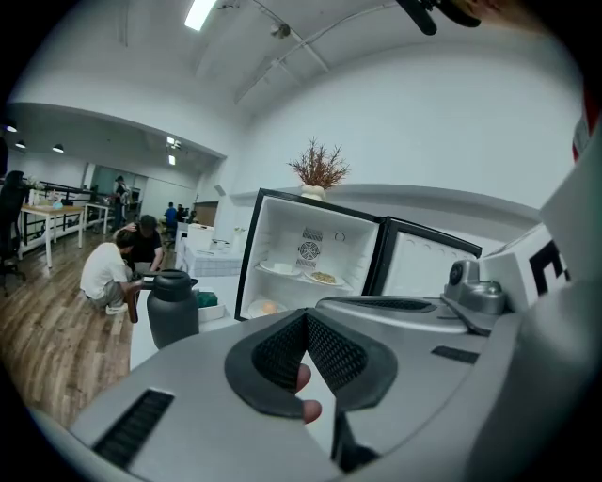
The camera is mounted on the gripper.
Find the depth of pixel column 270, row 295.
~646mm
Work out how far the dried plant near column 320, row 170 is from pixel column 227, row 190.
~2216mm
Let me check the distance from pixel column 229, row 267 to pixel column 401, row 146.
~1627mm
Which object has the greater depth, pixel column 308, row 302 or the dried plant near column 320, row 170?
pixel column 308, row 302
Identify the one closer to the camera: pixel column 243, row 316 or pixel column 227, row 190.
pixel column 243, row 316
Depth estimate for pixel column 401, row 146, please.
~618mm
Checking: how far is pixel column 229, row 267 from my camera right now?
~1276mm
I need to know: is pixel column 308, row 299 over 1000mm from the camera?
no
